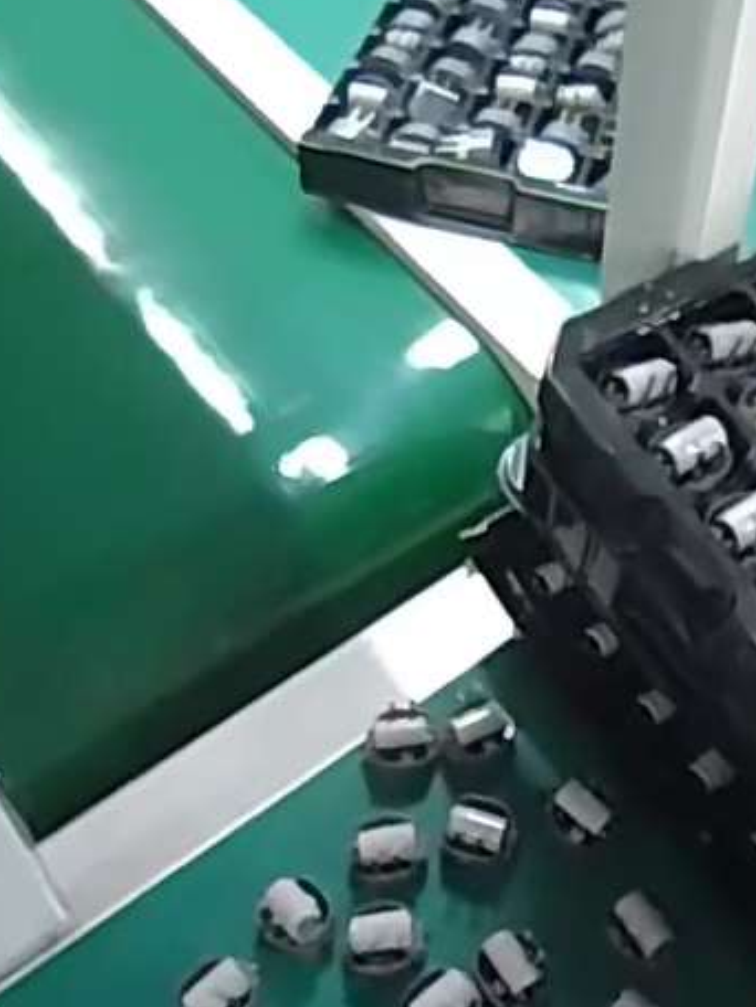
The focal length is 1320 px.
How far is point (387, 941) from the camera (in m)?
0.465
